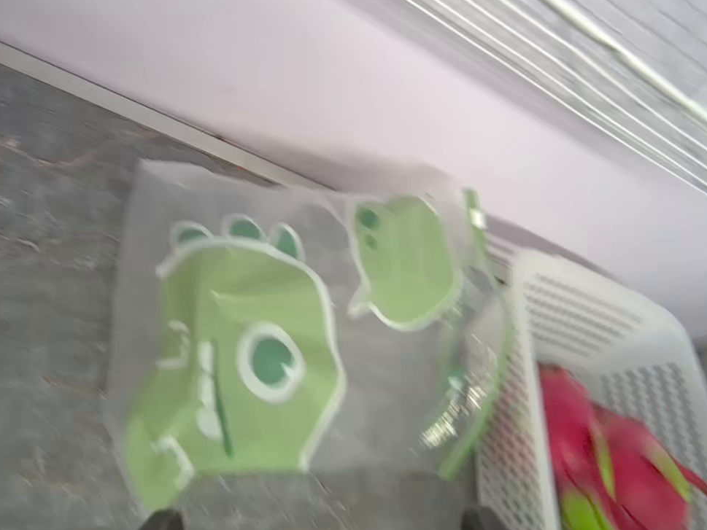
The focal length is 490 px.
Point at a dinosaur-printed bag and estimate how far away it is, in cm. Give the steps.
Location: (314, 327)
Opposite edges: (302, 469), (316, 190)
Size in the image = sqrt((316 - 302)^2 + (469 - 190)^2) = 279 px
Real size: about 17.2 cm
Distance = focal length * real size / size in the image = 490 * 17.2 / 279 = 30.2 cm
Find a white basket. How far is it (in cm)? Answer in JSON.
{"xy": [592, 327], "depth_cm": 54.1}
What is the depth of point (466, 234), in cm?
43.4
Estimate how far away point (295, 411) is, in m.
0.298
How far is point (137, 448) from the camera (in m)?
0.256
